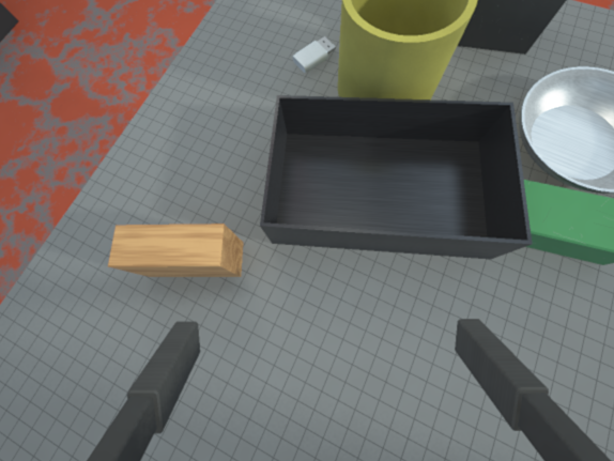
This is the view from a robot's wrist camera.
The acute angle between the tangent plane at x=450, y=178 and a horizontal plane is 0°.
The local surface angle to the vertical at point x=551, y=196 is 90°.
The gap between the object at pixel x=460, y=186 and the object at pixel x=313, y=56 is 5.4 centimetres.
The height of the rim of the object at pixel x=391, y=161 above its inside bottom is 4.3 centimetres.
